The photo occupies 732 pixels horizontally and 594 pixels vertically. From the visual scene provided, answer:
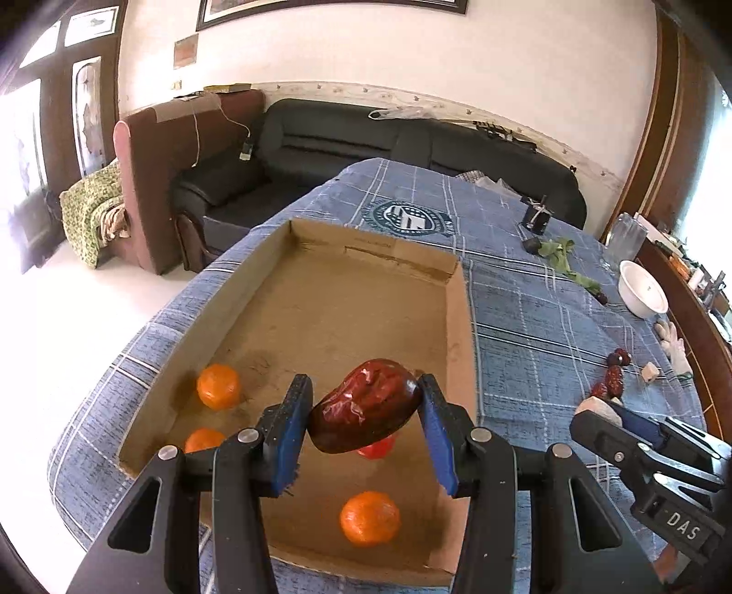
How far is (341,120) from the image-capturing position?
1216mm

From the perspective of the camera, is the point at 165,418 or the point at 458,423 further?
the point at 165,418

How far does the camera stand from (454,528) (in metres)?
0.118

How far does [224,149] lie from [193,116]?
0.300 metres

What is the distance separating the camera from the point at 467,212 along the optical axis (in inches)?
19.95

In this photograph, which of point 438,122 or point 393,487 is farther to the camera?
point 438,122

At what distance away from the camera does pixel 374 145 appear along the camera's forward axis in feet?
4.033

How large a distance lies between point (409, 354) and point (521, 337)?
144mm

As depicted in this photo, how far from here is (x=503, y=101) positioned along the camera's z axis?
1.078m

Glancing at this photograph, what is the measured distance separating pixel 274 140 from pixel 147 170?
0.716m

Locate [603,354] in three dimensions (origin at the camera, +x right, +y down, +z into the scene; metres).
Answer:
(0.329, 0.065, 0.279)

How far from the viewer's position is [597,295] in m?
0.368

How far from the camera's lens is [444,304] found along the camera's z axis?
0.966ft

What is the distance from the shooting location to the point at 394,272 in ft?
1.043

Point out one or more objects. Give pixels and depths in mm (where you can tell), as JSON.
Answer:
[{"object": "red tomato", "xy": [377, 449]}, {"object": "glossy dark red fruit", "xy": [366, 411], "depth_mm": 100}, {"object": "shallow cardboard box", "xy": [457, 320], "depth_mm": 255}]

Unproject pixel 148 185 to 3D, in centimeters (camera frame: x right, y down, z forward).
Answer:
(-101.4, -57.3, 93.3)

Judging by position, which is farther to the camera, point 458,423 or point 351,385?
point 351,385

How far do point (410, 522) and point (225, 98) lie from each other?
1.768 m
